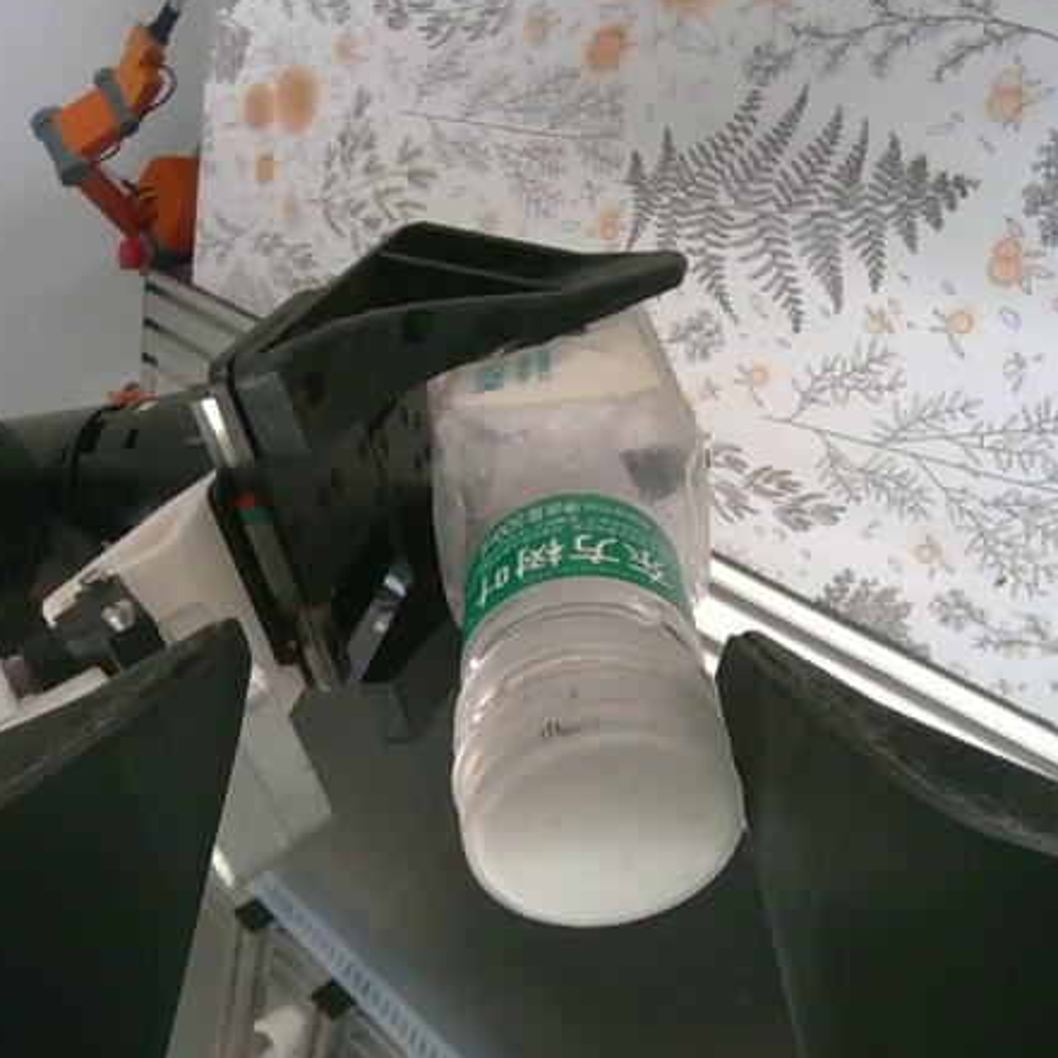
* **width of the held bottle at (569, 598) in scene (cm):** 3.8
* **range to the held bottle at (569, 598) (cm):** 14.3
